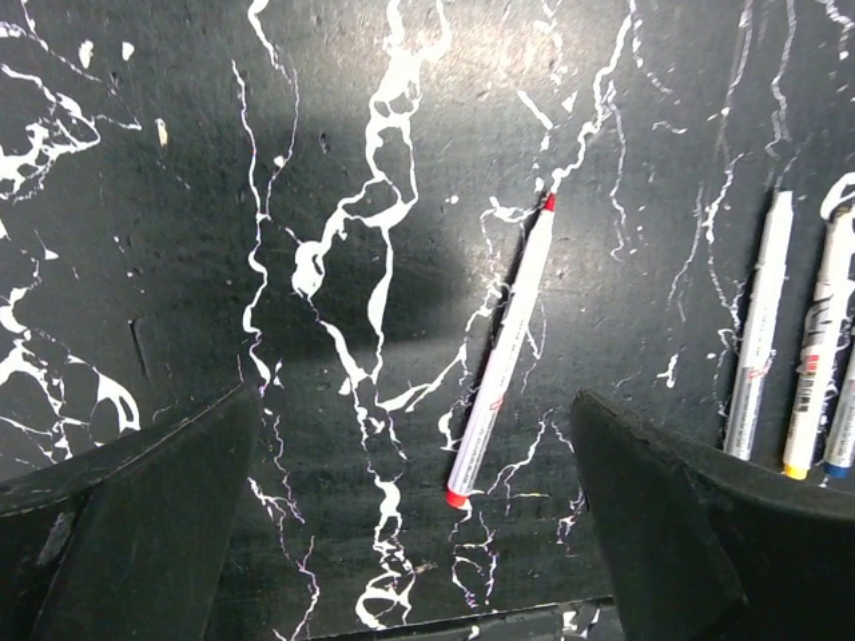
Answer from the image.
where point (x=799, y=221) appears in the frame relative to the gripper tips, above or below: Above.
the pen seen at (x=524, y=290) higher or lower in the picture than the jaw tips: Higher.
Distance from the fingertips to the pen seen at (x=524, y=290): 7 cm.
